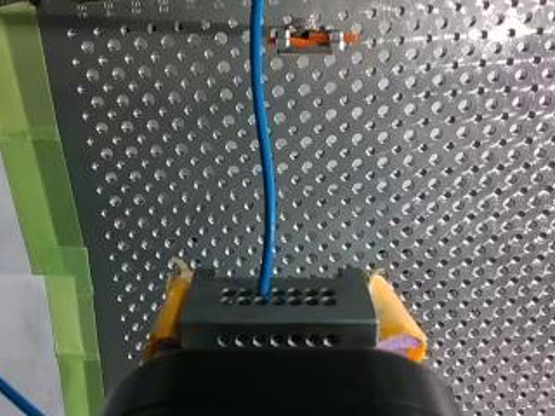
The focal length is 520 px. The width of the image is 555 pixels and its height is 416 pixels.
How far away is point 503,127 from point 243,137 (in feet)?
0.659

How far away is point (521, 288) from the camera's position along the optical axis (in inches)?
17.84

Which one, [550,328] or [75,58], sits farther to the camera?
[550,328]

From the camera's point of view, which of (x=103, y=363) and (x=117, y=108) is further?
(x=103, y=363)

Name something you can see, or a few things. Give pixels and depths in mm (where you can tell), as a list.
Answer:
- connector [309,39]: 241 mm
- blue cable [266,174]
- worktop [462,174]: 421 mm

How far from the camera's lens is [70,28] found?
1.271 feet

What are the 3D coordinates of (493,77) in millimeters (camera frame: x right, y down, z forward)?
(161, -97, 396)

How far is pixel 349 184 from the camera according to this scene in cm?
42.4

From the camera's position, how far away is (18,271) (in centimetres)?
45.3

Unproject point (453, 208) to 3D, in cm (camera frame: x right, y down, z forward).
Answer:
(14.4, 0.1, 43.0)

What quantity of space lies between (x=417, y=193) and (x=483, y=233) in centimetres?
6.7

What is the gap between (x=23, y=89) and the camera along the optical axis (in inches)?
15.84

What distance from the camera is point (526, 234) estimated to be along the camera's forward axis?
1.434 ft

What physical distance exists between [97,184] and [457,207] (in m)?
0.294

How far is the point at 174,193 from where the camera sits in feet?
1.403

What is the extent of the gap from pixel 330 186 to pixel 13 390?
0.364 m

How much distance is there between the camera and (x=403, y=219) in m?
0.434

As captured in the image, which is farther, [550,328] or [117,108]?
[550,328]
